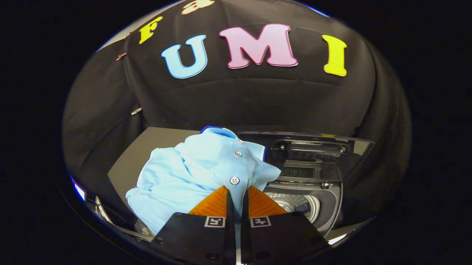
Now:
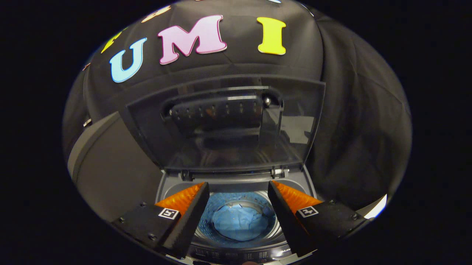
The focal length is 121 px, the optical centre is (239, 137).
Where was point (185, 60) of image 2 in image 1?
[255, 68]
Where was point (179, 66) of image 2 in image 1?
[248, 73]
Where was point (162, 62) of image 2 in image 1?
[231, 66]
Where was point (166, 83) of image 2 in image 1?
[235, 88]
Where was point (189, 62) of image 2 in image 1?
[259, 71]
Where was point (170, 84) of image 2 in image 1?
[240, 90]
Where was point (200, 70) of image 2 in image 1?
[269, 82]
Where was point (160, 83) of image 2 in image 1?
[230, 86]
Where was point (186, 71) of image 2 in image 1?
[257, 80]
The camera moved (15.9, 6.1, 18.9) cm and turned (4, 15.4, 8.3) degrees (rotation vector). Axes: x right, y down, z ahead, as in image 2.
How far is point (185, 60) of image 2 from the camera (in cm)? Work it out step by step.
Same point in image 1: (255, 68)
Lens distortion: too large to triangulate
Depth ≈ 49.2 cm
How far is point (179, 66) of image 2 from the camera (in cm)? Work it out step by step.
Same point in image 1: (248, 73)
Lens distortion: too large to triangulate
Depth ≈ 51.1 cm
